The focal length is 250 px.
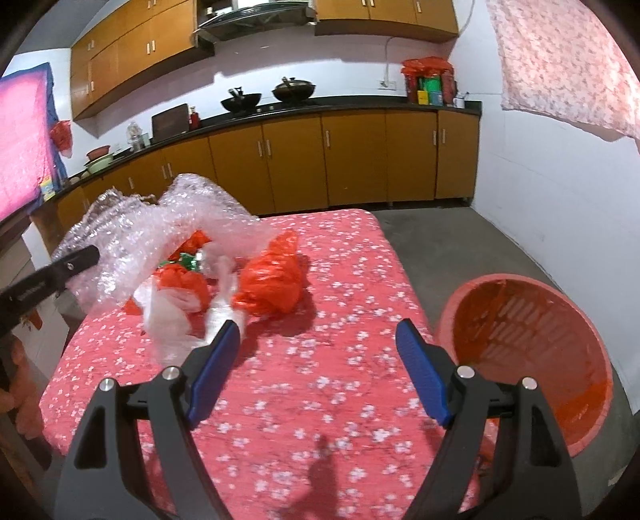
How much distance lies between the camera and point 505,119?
1013mm

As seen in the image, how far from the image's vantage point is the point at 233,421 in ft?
0.558

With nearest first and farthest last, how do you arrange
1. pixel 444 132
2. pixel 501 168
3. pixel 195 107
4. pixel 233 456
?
pixel 233 456 < pixel 501 168 < pixel 444 132 < pixel 195 107

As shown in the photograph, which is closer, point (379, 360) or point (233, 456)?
point (233, 456)

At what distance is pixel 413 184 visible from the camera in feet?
5.226

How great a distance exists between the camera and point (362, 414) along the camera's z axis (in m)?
0.171

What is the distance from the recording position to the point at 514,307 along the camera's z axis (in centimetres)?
28.9

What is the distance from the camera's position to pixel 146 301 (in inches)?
8.95

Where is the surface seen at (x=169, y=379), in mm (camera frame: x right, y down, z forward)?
(-50, 39, 64)

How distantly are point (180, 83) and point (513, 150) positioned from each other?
8.742ft

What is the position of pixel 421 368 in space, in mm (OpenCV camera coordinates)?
(40, 41, 82)

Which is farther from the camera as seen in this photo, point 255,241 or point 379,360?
point 255,241

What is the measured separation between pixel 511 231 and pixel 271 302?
1.655 m

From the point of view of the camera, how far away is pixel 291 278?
246 millimetres

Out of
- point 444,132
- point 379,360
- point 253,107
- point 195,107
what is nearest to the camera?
point 379,360

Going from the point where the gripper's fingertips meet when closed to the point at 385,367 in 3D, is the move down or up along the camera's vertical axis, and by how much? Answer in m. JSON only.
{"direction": "down", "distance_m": 0.062}

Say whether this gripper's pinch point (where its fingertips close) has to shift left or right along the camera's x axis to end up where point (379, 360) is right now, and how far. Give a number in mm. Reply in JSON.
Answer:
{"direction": "right", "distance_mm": 56}

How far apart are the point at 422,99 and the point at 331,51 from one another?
84.5cm

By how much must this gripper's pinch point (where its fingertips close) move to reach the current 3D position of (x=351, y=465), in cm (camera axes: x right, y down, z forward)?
(2.3, 11.5, 0.5)

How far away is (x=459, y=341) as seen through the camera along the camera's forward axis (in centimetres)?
30.5

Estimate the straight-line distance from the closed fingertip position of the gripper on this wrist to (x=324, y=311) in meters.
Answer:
0.153

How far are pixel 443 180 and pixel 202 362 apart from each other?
187.3cm

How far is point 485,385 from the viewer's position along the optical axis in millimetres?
60

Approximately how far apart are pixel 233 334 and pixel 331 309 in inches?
7.30

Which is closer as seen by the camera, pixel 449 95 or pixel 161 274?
pixel 161 274

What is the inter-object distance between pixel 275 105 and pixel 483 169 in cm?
158.8

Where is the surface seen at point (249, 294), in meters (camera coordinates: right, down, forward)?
(-0.070, 0.033, 0.240)
